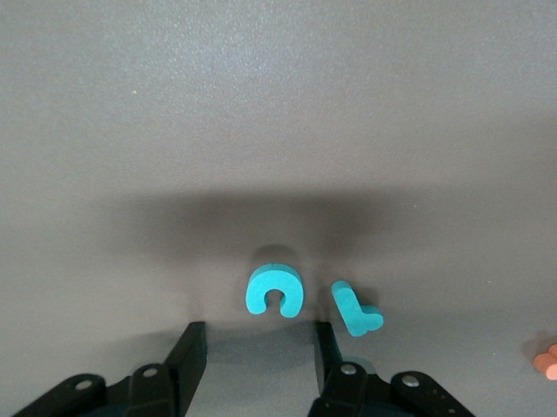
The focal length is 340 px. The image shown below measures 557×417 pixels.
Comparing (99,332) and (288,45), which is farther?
(99,332)

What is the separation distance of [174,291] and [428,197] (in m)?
0.12

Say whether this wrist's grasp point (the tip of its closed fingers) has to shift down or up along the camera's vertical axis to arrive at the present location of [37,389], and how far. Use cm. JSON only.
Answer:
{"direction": "down", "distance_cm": 2.0}

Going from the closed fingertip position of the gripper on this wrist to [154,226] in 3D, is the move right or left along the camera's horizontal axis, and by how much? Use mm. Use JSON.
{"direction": "left", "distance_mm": 43}

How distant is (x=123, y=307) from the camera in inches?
5.89

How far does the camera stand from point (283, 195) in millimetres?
143

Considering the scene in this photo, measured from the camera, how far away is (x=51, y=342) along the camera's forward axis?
0.494 feet

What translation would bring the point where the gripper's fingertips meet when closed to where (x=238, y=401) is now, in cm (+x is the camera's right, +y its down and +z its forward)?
(-1.1, 3.1, 0.0)

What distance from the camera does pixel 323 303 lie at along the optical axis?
0.513 ft

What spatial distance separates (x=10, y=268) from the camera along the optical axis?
142mm

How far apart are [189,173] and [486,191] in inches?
5.10

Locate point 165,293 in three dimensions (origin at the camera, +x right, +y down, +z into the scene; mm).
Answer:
(-51, 36, 150)

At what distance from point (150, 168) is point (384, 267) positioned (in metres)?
0.11

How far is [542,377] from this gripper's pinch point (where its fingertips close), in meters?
0.15

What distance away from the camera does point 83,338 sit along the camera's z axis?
151 millimetres

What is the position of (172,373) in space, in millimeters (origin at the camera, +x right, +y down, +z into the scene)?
(-38, 57, 119)

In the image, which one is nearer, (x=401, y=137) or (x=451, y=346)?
(x=401, y=137)

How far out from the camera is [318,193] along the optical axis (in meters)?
0.14

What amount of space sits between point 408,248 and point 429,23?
0.09 meters

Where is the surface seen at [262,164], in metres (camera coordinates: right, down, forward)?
(-0.008, -0.020, 0.140)

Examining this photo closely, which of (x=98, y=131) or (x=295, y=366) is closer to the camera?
(x=98, y=131)

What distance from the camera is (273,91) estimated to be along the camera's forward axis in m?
0.13

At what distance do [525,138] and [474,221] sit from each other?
0.04 m

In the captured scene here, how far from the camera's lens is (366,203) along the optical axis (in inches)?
5.78
